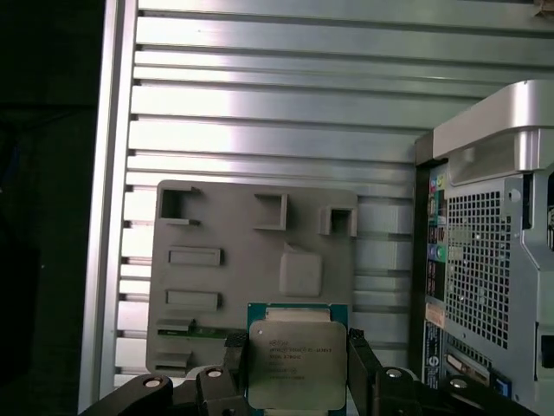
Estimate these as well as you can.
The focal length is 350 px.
### What's the depth of the grey fixture at x=251, y=260 in this frame? Tell me briefly.
The grey fixture at x=251, y=260 sits about 37 centimetres away.

### Find the distance between the slatted metal table at x=260, y=104 and the camera. Tell me briefly.
The camera is 38 centimetres from the slatted metal table at x=260, y=104.

### how far the grey fixture at x=251, y=260 from the cpu at x=297, y=347
Tell me briefly.
22 centimetres

### Verify: the cpu at x=297, y=347 has smaller depth from the camera than the spot at x=157, y=67. (Y/N)
Y.

### depth of the spot at x=106, y=147
Tell me briefly.
38 centimetres from the camera.

### Is the spot at x=35, y=350 farther from the camera than the spot at x=357, y=171, or is it the other way around? Tell me briefly.
My answer is the spot at x=35, y=350.

### Camera distance of the spot at x=515, y=326? Tell me briefly.
About 23 centimetres from the camera.

### Estimate how far from the lens the spot at x=321, y=360 is. Tell me briefly.
Looks like 15 centimetres.

